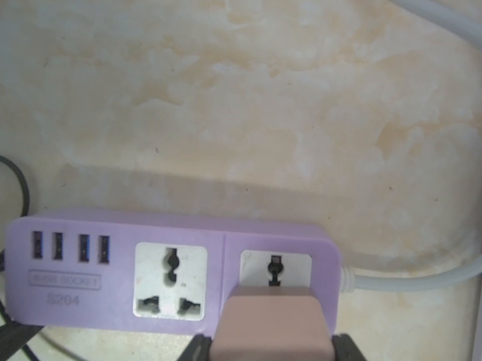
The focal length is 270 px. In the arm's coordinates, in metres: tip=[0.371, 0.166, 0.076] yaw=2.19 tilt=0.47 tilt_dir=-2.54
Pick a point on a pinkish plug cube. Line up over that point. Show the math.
Pinkish plug cube: pixel (271, 328)
Going straight down, the gripper lands at: (272, 329)
Offset right in the image ≈ 0.000 m
Offset up in the image ≈ 0.003 m
Image right, in the arm's axes = (cos(yaw), sin(yaw)) = (cos(2.19), sin(2.19)) = (-0.580, 0.814)
Image up, in the arm's axes = (-sin(yaw), cos(yaw)) = (-0.814, -0.580)
Move = offset right × image right + offset up × image up = 0.000 × (-0.580, 0.814) + 0.003 × (-0.814, -0.580) = (-0.002, -0.002) m
Target = tip + move = (0.371, 0.166) + (-0.002, -0.002) = (0.369, 0.164) m
Distance to move = √((-0.002)² + (-0.002)²) = 0.003 m
Lined up before the move (within 0.02 m)? 0.003 < 0.02, so yes
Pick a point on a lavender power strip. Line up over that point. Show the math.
Lavender power strip: pixel (77, 303)
Going straight down, the gripper lands at: (272, 329)
Offset right in the image ≈ -0.091 m
Offset up in the image ≈ -0.005 m, ignoring height (the point only appears above the landing spot because of the viewpoint)
Image right, in the arm's axes = (cos(yaw), sin(yaw)) = (cos(2.19), sin(2.19)) = (-0.580, 0.814)
Image up, in the arm's axes = (-sin(yaw), cos(yaw)) = (-0.814, -0.580)
Move = offset right × image right + offset up × image up = -0.091 × (-0.580, 0.814) + (-0.005) × (-0.814, -0.580) = (0.057, -0.071) m
Target = tip + move = (0.371, 0.166) + (0.057, -0.071) = (0.428, 0.095) m
Distance to move = √(0.057² + (-0.071)²) = 0.091 m
Lined up before the move (within 0.02 m)? 0.091 ≥ 0.02, so no
